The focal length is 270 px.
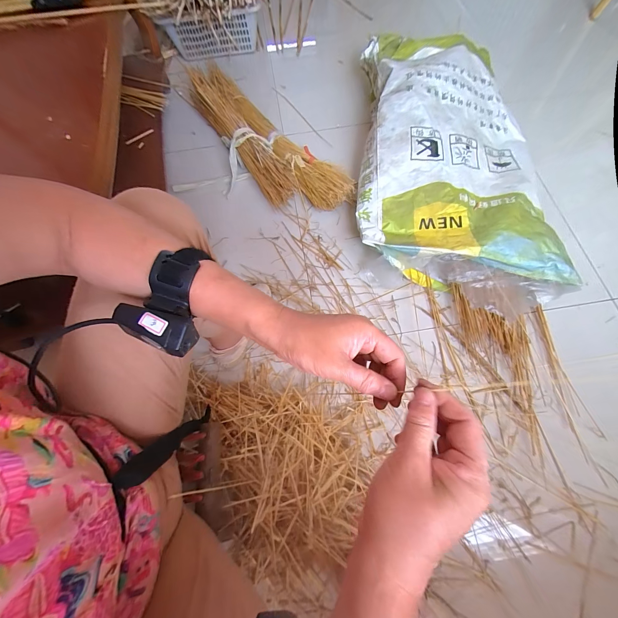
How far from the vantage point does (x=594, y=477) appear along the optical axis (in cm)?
58.2

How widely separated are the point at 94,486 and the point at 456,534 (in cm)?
29.7

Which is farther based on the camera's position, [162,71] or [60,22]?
[162,71]

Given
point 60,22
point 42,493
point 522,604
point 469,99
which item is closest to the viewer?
point 42,493

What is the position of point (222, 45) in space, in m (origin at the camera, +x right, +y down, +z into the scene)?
(-0.345, -1.054, 1.081)

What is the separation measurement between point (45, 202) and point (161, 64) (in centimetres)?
115.2

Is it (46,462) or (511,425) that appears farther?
(511,425)

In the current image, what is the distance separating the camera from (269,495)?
0.476 meters

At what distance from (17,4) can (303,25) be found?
3.283 feet

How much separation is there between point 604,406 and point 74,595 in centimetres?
97.2

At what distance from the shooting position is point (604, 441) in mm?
605

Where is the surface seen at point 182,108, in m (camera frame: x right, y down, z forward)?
(-0.479, -0.761, 1.023)

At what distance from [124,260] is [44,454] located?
160 millimetres

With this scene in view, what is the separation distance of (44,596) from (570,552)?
0.837 metres

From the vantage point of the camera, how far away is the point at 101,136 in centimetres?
123.7

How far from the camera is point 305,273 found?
78.3 cm

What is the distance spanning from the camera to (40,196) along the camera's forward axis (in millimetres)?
216

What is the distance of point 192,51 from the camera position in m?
1.125

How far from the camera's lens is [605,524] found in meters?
0.554

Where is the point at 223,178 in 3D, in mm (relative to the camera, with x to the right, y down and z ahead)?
(-282, -432, 893)

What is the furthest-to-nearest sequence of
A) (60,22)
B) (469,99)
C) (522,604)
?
(469,99) → (60,22) → (522,604)

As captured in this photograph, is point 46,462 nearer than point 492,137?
Yes

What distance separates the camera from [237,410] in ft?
1.956
